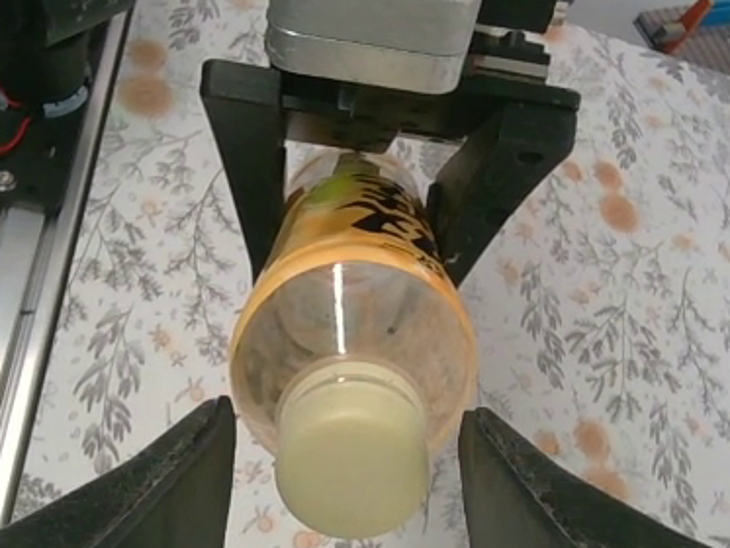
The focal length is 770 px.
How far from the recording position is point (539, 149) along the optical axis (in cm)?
21.8

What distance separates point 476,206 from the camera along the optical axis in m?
0.245

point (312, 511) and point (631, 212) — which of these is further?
point (631, 212)

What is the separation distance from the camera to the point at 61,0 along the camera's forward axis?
428 mm

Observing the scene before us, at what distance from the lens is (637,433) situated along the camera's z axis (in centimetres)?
57.0

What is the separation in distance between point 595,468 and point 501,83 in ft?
1.313

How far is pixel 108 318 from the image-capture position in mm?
475

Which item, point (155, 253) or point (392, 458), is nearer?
point (392, 458)

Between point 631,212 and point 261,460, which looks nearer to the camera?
point 261,460

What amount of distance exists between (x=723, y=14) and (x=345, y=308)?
85.5cm

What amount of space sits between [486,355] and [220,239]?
20.7cm

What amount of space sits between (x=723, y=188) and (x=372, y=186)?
62.2 cm

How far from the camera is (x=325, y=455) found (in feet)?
0.465

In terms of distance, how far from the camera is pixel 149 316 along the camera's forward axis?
485 mm

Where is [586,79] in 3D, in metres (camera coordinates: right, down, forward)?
(0.214, -0.188, 0.761)

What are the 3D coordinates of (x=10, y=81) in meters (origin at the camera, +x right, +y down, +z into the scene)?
(-0.225, -0.122, 0.492)

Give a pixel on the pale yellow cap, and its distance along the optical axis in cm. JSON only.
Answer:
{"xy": [351, 458], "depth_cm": 14.2}

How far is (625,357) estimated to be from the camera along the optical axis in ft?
1.980
